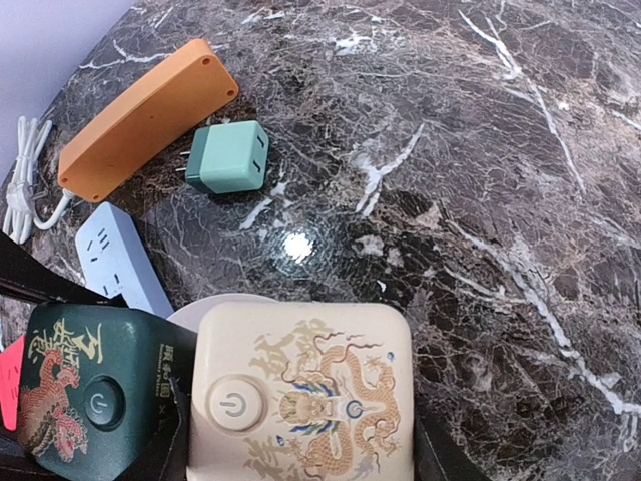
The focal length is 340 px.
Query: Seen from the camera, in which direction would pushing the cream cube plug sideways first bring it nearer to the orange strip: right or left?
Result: Left
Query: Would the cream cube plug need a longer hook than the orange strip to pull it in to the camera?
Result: No
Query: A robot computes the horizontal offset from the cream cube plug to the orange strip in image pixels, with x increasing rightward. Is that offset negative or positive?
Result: Negative
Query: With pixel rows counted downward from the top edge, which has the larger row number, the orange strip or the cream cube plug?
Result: The cream cube plug
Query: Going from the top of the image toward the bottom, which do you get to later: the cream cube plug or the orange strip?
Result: The cream cube plug
